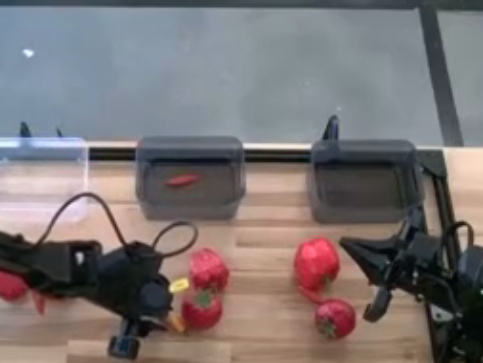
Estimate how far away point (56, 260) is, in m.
0.841
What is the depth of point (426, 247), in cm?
82.6
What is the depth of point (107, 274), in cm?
87.5
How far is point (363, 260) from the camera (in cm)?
91.3
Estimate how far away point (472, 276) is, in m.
0.792
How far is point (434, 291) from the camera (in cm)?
86.9
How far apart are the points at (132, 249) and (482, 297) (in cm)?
47.9
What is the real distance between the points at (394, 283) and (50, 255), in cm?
49.8
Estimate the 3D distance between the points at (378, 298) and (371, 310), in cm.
1.9
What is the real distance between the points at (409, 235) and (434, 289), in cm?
9.8
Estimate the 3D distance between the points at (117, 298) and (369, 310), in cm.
37.0
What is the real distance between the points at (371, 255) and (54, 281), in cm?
46.0
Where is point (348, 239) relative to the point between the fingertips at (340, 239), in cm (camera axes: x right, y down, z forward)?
0.9, 0.0, -0.7
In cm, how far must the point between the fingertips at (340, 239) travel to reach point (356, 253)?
3.1
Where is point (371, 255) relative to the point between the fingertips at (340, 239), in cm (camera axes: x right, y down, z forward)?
3.8, 2.3, -2.6
